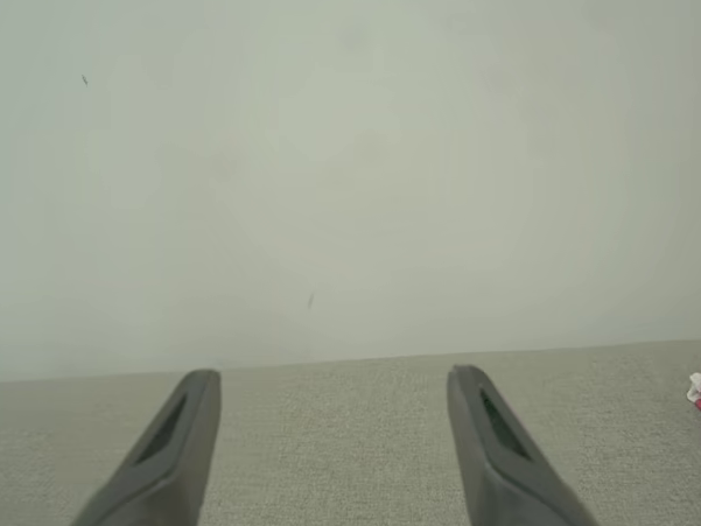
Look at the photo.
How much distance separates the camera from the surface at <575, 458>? 29.2 cm.
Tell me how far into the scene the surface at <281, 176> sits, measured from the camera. 59.2 cm.
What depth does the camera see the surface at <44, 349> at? 68.4 cm.
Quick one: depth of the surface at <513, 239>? 57.3 cm.
